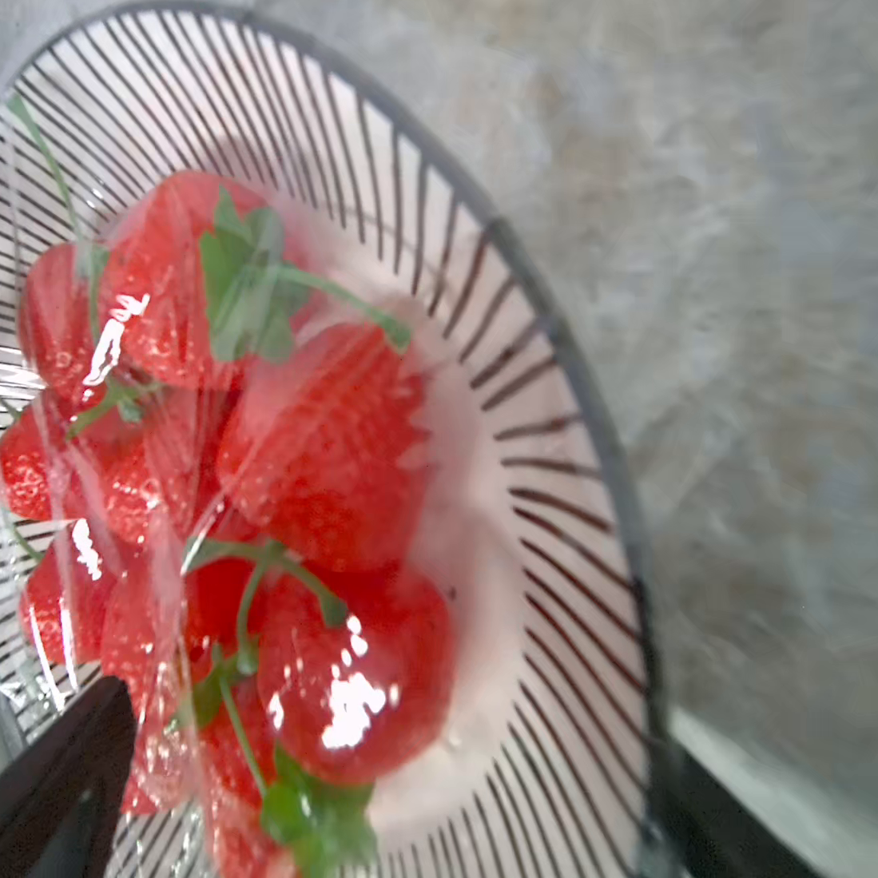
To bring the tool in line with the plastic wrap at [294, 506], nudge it left.
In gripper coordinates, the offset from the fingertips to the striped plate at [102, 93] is 3 inches to the left, 4 inches up and 4 inches forward.
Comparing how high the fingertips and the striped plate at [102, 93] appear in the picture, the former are lower.
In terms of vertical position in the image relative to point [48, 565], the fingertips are further down.
